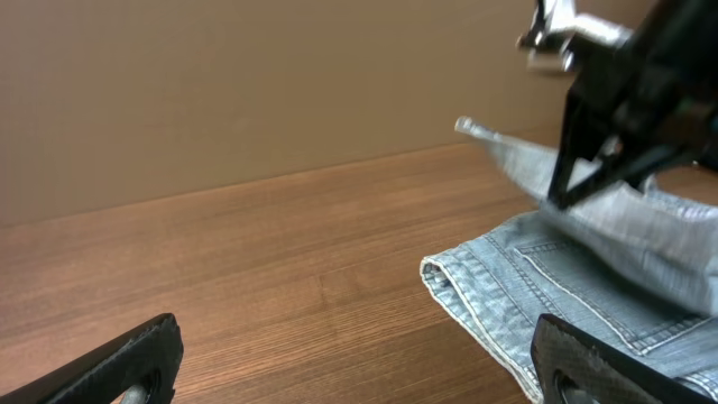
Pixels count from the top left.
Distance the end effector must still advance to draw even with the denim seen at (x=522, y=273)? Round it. 23 cm
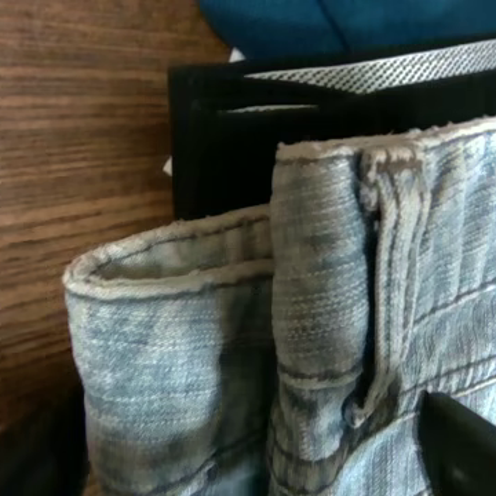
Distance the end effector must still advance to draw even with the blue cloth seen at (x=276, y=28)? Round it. 5 cm
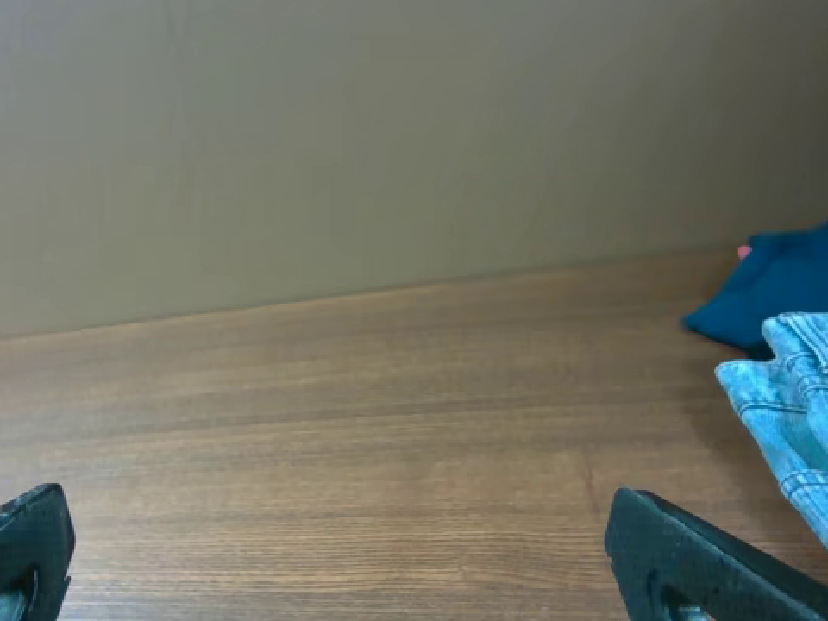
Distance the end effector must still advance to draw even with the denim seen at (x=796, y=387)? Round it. 19 cm
